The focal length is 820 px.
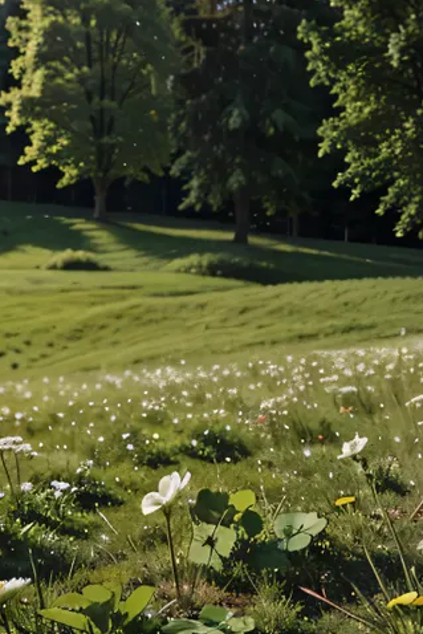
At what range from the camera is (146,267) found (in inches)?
1126

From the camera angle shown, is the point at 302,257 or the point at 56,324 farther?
the point at 302,257

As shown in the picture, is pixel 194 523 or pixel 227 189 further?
pixel 227 189

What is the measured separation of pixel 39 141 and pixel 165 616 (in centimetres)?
3474

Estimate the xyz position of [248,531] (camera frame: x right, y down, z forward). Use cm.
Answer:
(15, 88, 334)

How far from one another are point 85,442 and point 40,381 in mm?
6175

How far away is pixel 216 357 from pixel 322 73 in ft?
37.9

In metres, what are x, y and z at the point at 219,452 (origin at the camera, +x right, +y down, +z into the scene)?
(0.06, 1.01, 6.07)

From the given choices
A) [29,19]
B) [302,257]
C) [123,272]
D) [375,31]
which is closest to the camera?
[375,31]

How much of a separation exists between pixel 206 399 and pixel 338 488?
3452 millimetres

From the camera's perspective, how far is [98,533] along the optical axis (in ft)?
14.2

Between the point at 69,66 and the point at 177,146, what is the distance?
20.6ft

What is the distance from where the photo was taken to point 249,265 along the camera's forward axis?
86.7 feet

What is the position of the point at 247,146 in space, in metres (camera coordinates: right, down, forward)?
(1.45, -6.91, 33.37)

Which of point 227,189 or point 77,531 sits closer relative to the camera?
point 77,531

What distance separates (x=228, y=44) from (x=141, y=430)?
1148 inches

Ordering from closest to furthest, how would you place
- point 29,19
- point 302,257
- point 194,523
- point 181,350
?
point 194,523
point 181,350
point 302,257
point 29,19

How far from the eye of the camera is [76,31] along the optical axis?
3444 cm

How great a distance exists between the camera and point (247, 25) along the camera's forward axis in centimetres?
3267

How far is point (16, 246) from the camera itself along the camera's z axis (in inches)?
1323

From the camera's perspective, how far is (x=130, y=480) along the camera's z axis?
18.4 feet

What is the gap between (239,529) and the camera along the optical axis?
3.40m

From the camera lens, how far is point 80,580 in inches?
133
